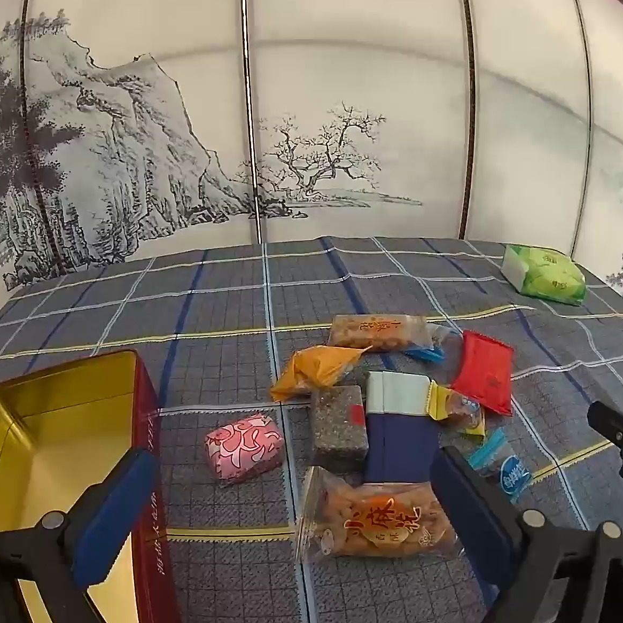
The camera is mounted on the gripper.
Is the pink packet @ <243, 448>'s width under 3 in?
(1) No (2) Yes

(2) Yes

